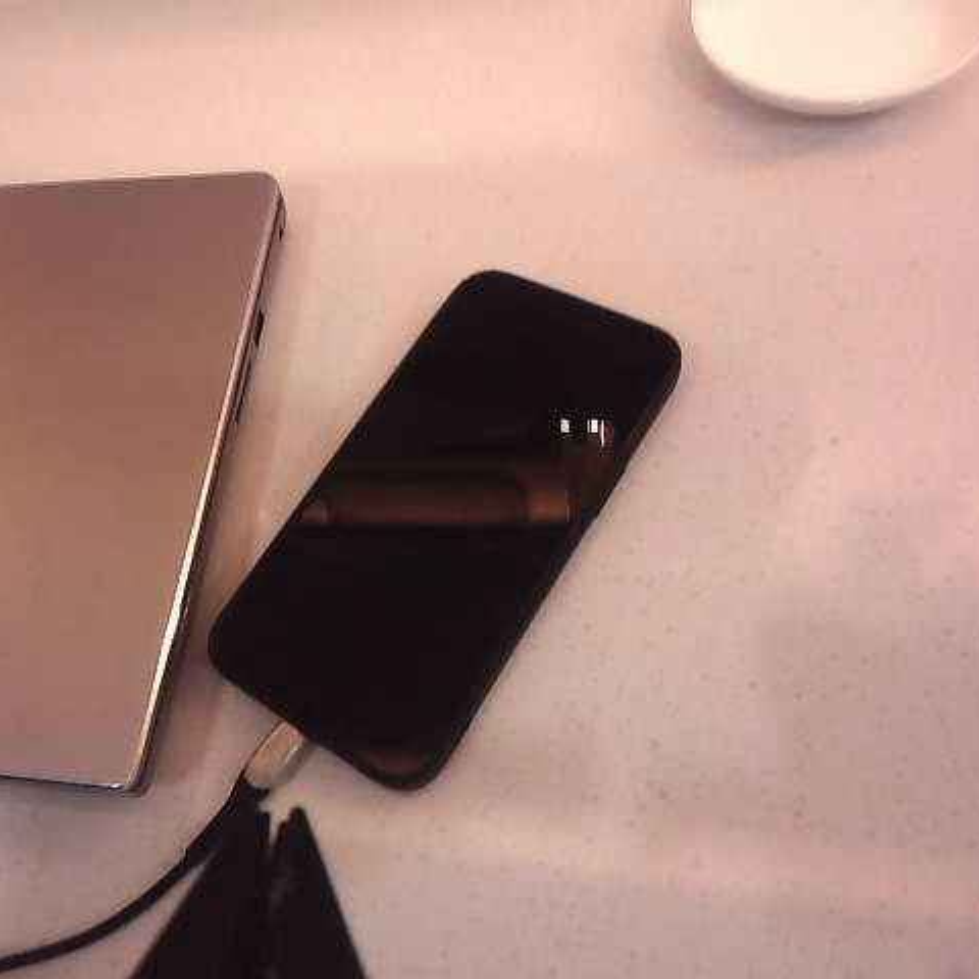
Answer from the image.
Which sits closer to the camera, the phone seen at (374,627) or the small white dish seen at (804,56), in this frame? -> The phone is closer to the camera.
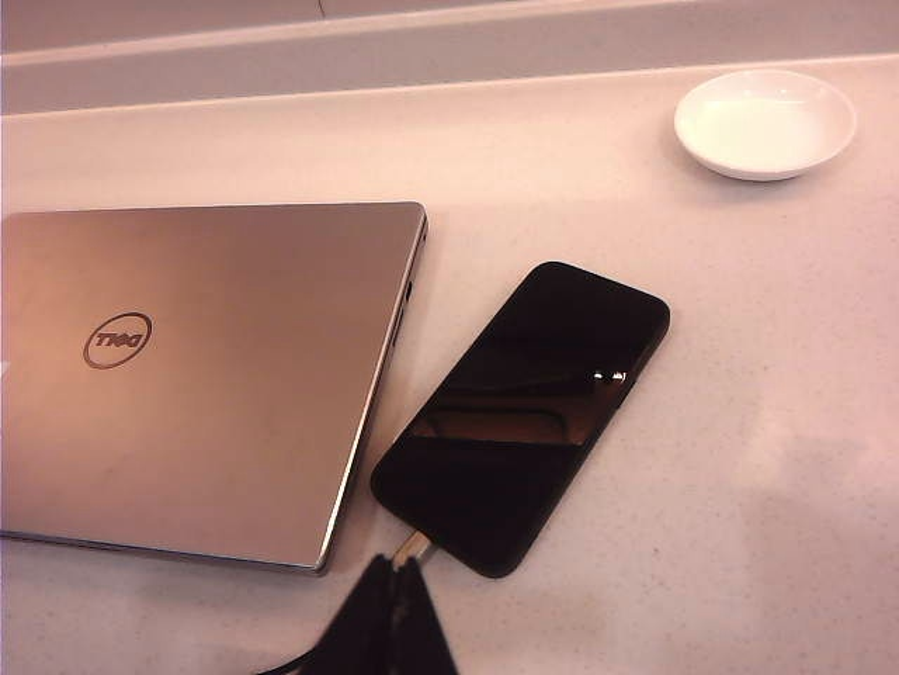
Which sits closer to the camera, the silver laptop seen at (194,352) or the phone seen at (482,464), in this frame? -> The phone is closer to the camera.
